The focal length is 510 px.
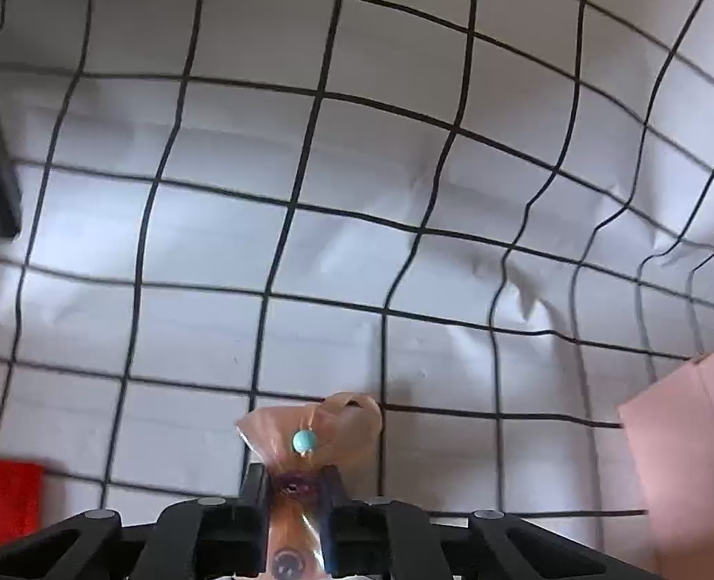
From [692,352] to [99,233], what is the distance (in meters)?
0.28

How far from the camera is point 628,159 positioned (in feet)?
0.62

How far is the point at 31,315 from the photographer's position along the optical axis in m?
0.16

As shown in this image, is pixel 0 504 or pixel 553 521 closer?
pixel 0 504

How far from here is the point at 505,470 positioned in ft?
0.57

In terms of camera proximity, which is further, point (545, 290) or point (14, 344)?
point (545, 290)

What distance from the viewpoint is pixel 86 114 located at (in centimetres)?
15.9

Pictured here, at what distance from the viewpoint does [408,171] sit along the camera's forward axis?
0.17 metres

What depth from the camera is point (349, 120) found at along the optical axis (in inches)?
6.22

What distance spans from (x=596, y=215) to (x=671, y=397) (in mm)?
80

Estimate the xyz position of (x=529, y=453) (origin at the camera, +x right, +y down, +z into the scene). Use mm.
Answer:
(67, 60, 181)

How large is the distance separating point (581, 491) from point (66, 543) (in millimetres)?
179

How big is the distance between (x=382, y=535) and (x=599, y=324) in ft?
0.56

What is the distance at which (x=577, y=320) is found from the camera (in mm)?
217

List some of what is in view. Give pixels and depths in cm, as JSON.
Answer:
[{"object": "small soft peach-coloured pouch", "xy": [312, 434], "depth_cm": 13.2}, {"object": "pink paper bag", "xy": [699, 451], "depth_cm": 16.2}, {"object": "checked cloth", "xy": [219, 287], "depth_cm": 17.8}]

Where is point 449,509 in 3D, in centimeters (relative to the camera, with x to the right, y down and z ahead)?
(3.4, 7.4, 16.4)

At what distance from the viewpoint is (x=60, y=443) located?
0.477 ft
